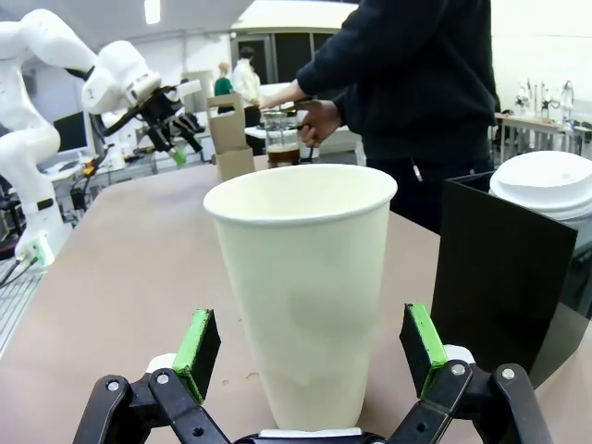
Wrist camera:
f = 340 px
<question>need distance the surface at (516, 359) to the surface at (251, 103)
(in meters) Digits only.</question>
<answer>4.53</answer>
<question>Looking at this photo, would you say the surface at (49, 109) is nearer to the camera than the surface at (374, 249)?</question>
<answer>nope</answer>
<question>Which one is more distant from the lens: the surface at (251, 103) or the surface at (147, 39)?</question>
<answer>surface at (147, 39)</answer>
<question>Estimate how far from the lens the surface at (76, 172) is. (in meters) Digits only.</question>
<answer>2.10</answer>
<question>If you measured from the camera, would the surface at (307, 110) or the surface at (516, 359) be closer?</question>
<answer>surface at (516, 359)</answer>
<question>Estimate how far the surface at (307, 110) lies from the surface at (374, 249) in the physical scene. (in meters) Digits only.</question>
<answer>0.75</answer>
